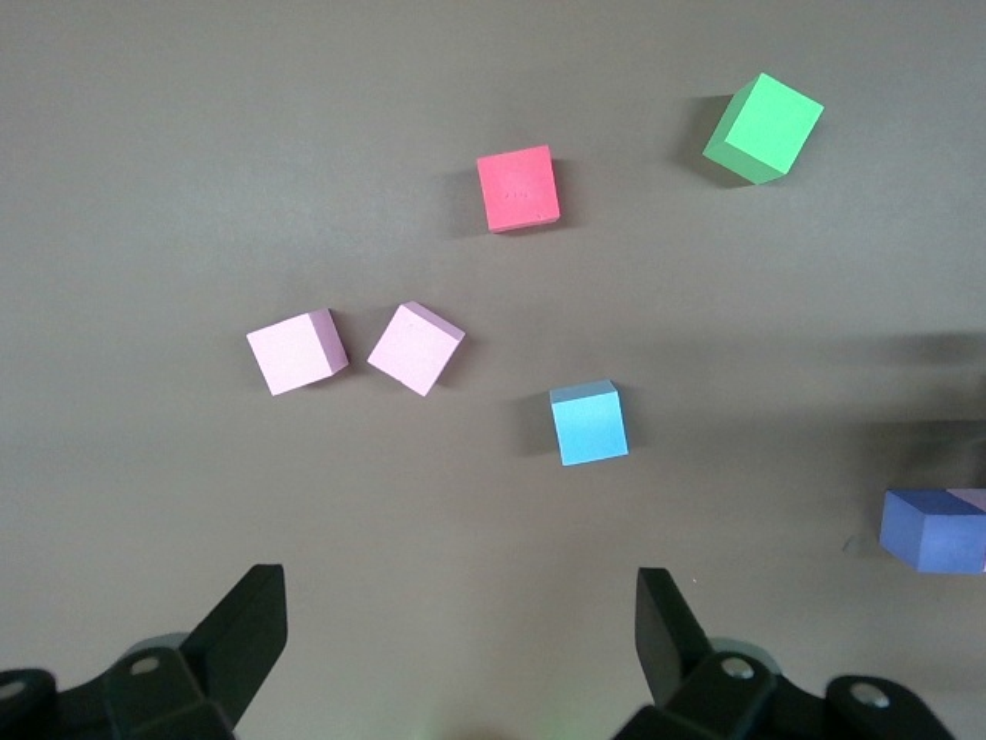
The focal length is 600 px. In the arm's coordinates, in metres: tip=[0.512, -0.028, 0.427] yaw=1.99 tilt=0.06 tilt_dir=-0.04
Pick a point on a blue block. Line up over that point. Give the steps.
Blue block: at (587, 412)
Spot straight below the gripper: (499, 377)
Error right in the picture ≈ 0.080 m
Error up in the picture ≈ -0.024 m
Picture right, in the arm's axes = (cos(yaw), sin(yaw)) = (cos(1.99), sin(1.99)) = (-0.407, 0.913)
Picture up, in the arm's axes = (-sin(yaw), cos(yaw)) = (-0.913, -0.407)
Move = error right × picture right + error up × picture up = 0.080 × (-0.407, 0.913) + (-0.024) × (-0.913, -0.407) = (-0.011, 0.083) m
New position = tip + move = (0.512, -0.028) + (-0.011, 0.083) = (0.501, 0.055) m
Distance to move = √((-0.011)² + 0.083²) = 0.084 m
Lined up before the move (within 0.02 m)? 0.084 ≥ 0.02, so no
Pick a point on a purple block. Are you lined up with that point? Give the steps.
Purple block: at (299, 350)
Spot straight below the gripper: (499, 377)
Error right in the picture ≈ -0.177 m
Error up in the picture ≈ 0.036 m
Picture right, in the arm's axes = (cos(yaw), sin(yaw)) = (cos(1.99), sin(1.99)) = (-0.407, 0.913)
Picture up, in the arm's axes = (-sin(yaw), cos(yaw)) = (-0.913, -0.407)
Move = error right × picture right + error up × picture up = -0.177 × (-0.407, 0.913) + 0.036 × (-0.913, -0.407) = (0.039, -0.176) m
New position = tip + move = (0.512, -0.028) + (0.039, -0.176) = (0.551, -0.204) m
Distance to move = √(0.039² + (-0.176)²) = 0.180 m
Lined up (within 0.02 m)? 0.180 ≥ 0.02, so no
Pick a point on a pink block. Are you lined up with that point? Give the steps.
Pink block: at (515, 178)
Spot straight below the gripper: (499, 377)
Error right in the picture ≈ 0.018 m
Error up in the picture ≈ 0.179 m
Picture right, in the arm's axes = (cos(yaw), sin(yaw)) = (cos(1.99), sin(1.99)) = (-0.407, 0.913)
Picture up, in the arm's axes = (-sin(yaw), cos(yaw)) = (-0.913, -0.407)
Move = error right × picture right + error up × picture up = 0.018 × (-0.407, 0.913) + 0.179 × (-0.913, -0.407) = (-0.171, -0.056) m
New position = tip + move = (0.512, -0.028) + (-0.171, -0.056) = (0.341, -0.084) m
Distance to move = √((-0.171)² + (-0.056)²) = 0.180 m
Lined up (within 0.02 m)? 0.180 ≥ 0.02, so no
